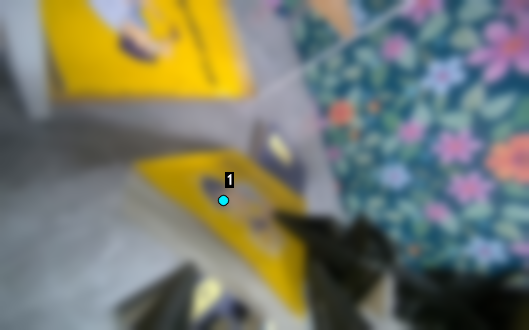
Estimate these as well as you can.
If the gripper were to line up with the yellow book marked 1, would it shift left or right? left
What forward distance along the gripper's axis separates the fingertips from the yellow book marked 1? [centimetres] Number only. 6.3
